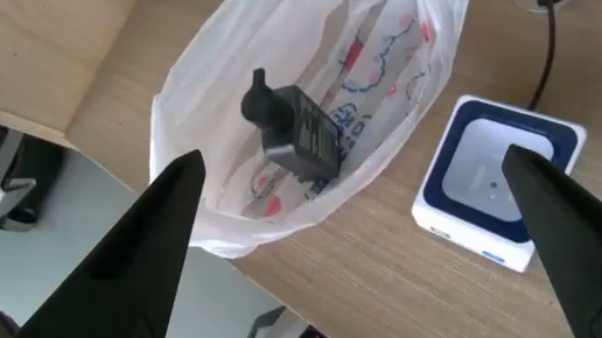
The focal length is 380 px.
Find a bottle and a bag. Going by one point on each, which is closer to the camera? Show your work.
Bottle: pixel (300, 129), depth: about 32.4 cm
Bag: pixel (349, 34), depth: about 43.1 cm
Compare the depths: 32.4 < 43.1
Closer to the camera: bottle
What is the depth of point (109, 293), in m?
0.07
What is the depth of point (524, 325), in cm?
30.0
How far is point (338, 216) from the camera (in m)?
0.39
